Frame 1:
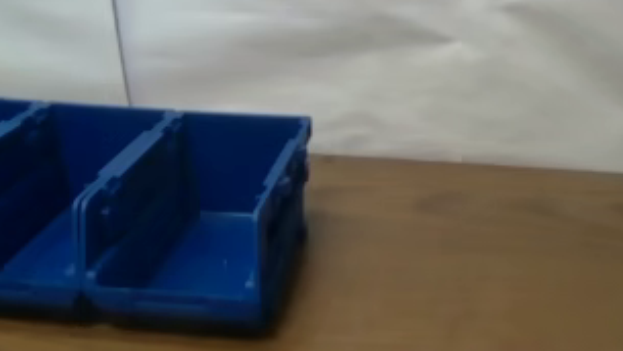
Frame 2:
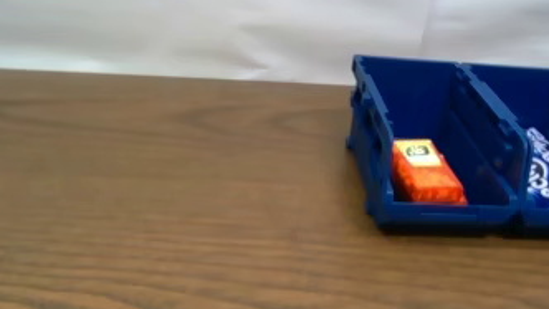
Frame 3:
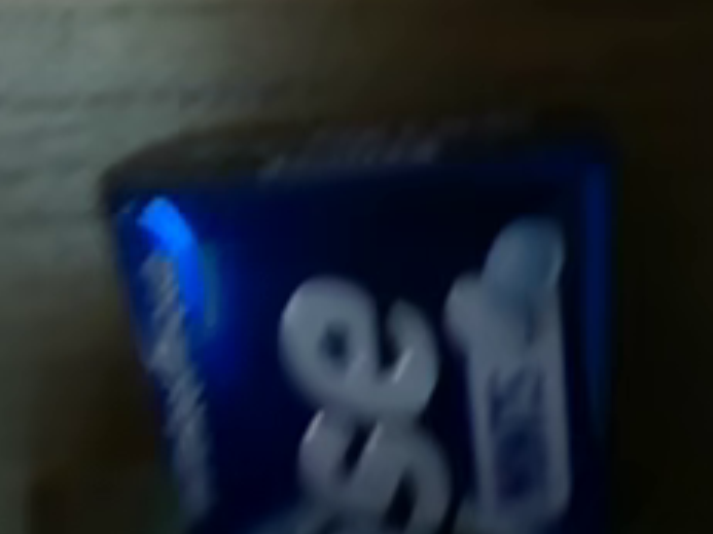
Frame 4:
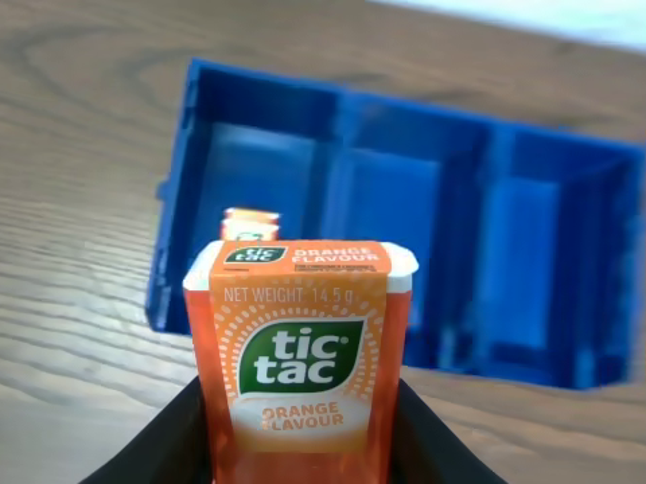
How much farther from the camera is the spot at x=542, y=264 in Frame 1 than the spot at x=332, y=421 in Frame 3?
370 mm.
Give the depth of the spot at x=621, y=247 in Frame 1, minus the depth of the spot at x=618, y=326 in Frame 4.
174 mm.
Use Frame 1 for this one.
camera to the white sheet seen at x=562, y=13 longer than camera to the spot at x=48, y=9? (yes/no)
No.
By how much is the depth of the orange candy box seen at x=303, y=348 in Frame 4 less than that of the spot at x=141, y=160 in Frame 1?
353 mm.
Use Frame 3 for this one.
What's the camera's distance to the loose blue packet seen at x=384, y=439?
78 mm.
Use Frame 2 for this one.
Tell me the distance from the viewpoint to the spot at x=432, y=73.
479 mm.
